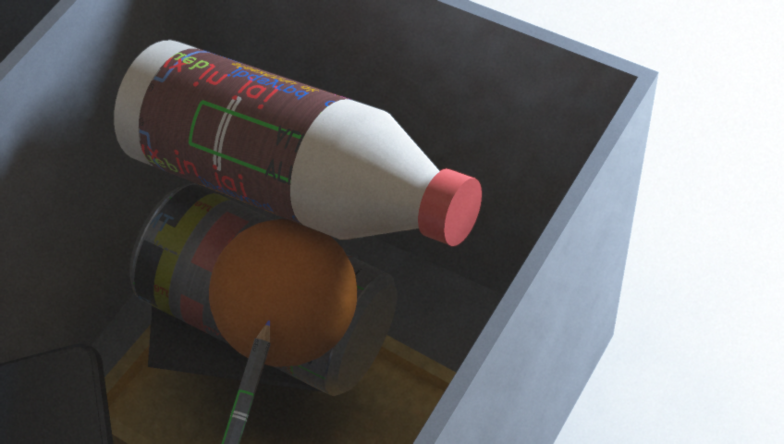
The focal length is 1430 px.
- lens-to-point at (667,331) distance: 0.801 m.
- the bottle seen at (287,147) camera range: 0.610 m.
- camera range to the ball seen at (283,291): 0.615 m.
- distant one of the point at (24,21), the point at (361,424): The point at (24,21).
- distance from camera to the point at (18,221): 0.689 m.
